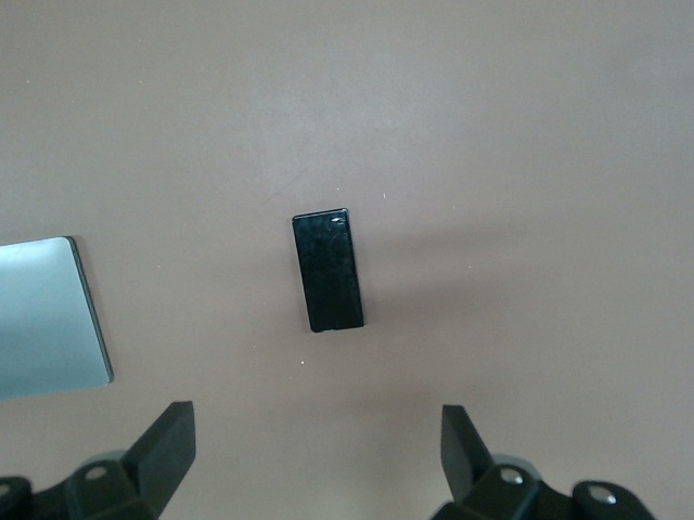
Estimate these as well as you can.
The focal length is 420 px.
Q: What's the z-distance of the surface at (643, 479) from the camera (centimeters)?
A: 60.3 centimetres
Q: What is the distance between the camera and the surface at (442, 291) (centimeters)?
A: 55.5 centimetres
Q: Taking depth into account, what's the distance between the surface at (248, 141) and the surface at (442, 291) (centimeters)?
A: 31.5 centimetres
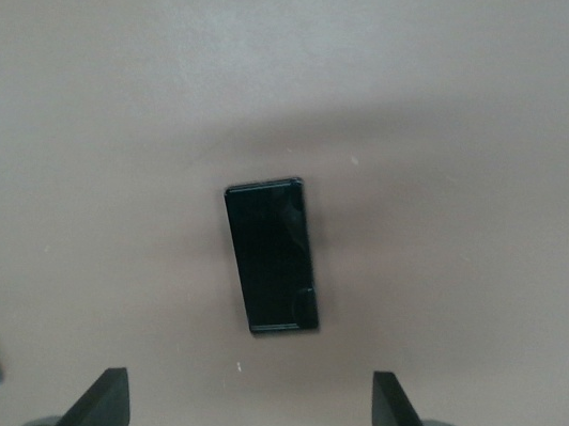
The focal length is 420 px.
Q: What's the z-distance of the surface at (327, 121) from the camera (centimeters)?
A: 36.3 centimetres
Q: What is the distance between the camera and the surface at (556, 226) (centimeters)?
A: 38.6 centimetres
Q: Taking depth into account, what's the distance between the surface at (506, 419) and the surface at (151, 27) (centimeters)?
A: 54.0 centimetres
